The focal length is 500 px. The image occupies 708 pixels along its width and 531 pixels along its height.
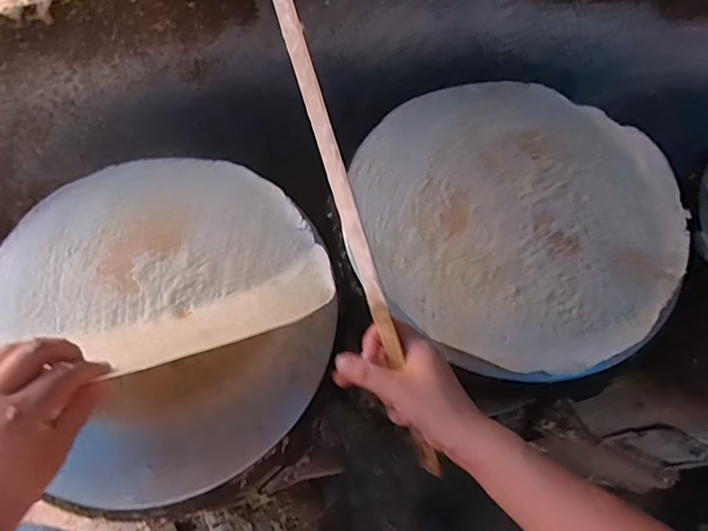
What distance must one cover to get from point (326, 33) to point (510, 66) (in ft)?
0.94

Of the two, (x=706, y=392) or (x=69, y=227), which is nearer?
(x=69, y=227)

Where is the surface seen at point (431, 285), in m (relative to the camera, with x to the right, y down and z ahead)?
(0.082, 0.021, 0.540)

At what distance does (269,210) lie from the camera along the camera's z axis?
0.57m

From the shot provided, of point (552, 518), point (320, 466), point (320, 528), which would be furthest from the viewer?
point (320, 528)

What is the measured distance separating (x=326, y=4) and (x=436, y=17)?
0.15 metres

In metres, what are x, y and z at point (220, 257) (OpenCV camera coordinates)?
(-0.145, -0.009, 0.541)

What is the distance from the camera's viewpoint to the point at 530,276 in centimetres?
54.8

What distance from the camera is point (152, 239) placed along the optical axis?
1.793 ft

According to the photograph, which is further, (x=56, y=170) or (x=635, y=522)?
(x=56, y=170)

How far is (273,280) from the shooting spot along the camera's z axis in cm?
53.3

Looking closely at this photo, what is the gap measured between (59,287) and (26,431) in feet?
0.85

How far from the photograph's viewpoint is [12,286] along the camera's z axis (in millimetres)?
516

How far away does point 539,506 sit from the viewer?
0.37 meters

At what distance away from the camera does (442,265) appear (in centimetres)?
54.9

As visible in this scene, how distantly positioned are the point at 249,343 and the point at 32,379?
21.7 cm

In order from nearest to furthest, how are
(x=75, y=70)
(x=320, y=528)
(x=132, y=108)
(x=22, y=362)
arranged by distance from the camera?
(x=22, y=362) → (x=75, y=70) → (x=132, y=108) → (x=320, y=528)

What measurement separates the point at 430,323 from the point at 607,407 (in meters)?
0.54

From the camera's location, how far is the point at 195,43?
64.7cm

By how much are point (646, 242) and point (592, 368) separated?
165 mm

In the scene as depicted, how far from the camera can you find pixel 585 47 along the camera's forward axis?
75.2 centimetres

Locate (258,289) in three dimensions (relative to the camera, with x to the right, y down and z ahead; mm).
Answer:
(-99, 25, 521)

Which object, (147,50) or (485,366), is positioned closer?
(485,366)
